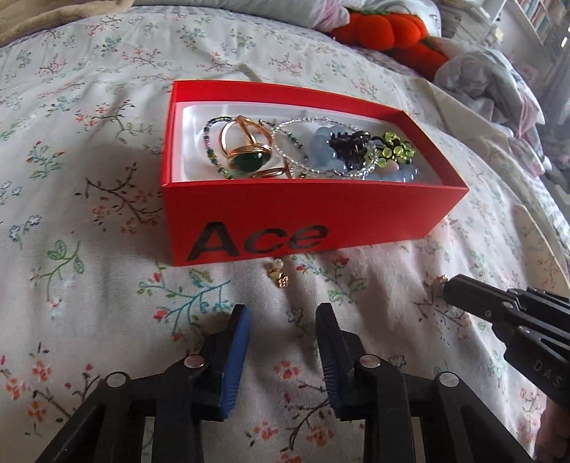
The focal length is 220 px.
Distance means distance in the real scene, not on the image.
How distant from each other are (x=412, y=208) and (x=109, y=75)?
34.1cm

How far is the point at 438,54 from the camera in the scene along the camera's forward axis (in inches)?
24.03

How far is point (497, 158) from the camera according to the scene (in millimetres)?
393

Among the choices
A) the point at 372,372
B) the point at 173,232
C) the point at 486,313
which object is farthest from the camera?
the point at 486,313

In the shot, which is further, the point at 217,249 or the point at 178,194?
the point at 217,249

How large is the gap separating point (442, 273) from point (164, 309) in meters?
0.185

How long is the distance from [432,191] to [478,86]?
2.402 feet

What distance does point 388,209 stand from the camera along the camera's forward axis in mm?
134

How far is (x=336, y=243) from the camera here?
0.150 m

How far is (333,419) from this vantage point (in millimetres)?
99

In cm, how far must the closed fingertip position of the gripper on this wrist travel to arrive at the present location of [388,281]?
6.8

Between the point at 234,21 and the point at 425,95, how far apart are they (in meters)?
0.426

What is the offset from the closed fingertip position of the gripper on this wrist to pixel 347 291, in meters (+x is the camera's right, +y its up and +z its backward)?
(0.035, 0.006, -0.014)

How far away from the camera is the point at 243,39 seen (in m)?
0.324

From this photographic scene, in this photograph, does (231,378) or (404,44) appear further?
(404,44)

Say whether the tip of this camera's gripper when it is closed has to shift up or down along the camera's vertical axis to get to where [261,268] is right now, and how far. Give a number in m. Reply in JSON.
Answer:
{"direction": "up", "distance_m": 0.020}

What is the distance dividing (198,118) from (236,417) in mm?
156

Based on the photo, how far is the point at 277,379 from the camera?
4.21 inches

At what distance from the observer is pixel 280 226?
12.0 centimetres

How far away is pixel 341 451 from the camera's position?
8.8 cm

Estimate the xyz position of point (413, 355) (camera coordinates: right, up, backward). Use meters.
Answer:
(0.071, -0.064, -0.124)

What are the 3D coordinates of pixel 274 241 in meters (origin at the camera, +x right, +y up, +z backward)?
(-0.005, -0.001, -0.131)

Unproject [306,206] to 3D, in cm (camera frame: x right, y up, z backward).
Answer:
(0.9, 1.5, -11.3)

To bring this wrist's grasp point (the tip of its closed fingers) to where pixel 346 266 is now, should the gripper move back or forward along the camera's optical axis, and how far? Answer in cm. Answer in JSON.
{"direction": "forward", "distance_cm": 2.2}

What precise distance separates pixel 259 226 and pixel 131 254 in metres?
0.068

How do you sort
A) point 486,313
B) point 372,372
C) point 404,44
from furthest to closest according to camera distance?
point 404,44 → point 486,313 → point 372,372

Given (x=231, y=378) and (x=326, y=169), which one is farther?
(x=326, y=169)
